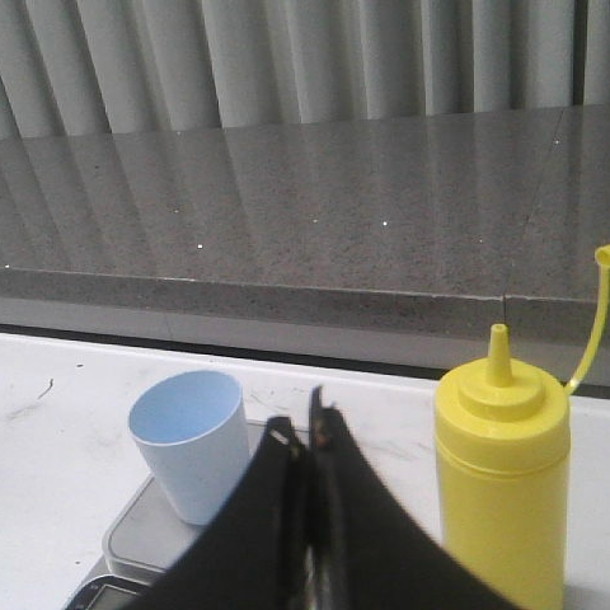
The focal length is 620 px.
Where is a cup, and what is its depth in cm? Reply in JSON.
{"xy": [187, 420], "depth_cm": 43.6}
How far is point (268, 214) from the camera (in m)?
0.785
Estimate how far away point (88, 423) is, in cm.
61.6
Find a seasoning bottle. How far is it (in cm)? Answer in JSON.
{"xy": [503, 409], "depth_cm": 28.2}
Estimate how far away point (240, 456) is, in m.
0.406
